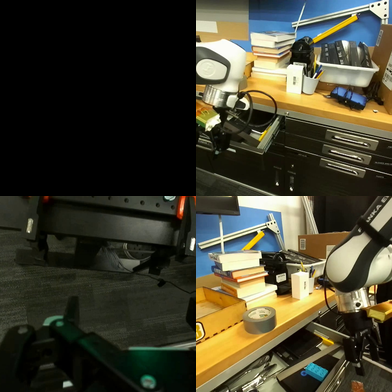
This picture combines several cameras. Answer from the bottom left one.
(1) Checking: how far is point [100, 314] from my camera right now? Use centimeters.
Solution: About 118.7 centimeters.
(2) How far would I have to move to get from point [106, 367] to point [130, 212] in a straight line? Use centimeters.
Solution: Roughly 35.4 centimeters in a straight line.
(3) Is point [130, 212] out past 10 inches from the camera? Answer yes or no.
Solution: Yes.
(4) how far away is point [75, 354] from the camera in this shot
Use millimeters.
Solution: Point [75, 354] sits about 94 millimeters away.
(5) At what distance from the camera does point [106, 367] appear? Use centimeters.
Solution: The depth is 7.7 centimeters.
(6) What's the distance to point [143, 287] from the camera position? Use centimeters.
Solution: That's 124.0 centimeters.
